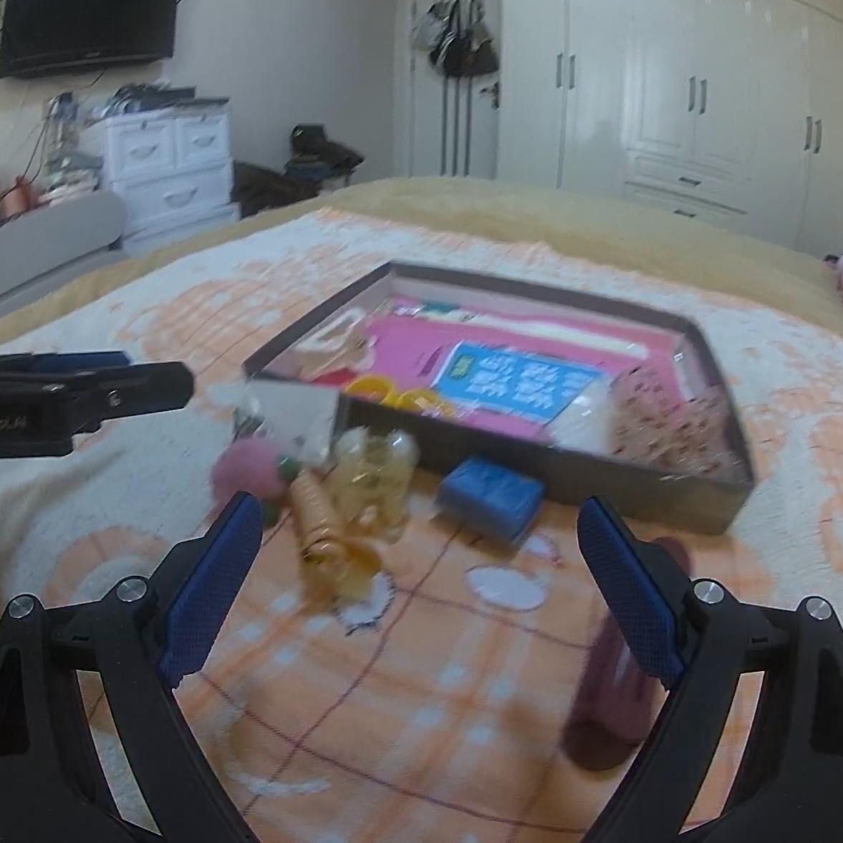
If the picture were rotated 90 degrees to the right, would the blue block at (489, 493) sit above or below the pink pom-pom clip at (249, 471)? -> below
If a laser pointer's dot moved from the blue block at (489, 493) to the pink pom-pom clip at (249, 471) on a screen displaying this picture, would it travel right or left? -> left
